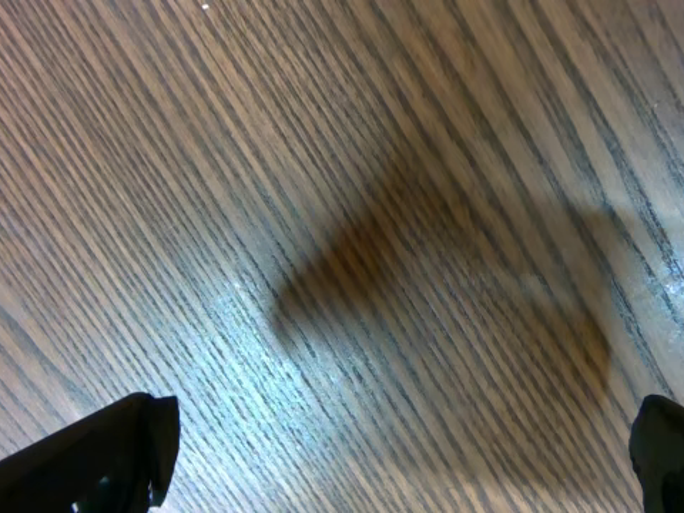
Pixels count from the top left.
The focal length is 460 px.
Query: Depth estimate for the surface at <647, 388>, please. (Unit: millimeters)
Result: 103 mm
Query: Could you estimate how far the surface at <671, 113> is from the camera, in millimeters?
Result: 89 mm
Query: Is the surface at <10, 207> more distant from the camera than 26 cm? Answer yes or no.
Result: No
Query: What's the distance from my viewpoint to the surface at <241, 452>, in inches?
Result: 5.3 in
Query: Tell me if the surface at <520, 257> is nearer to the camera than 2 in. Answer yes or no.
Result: No
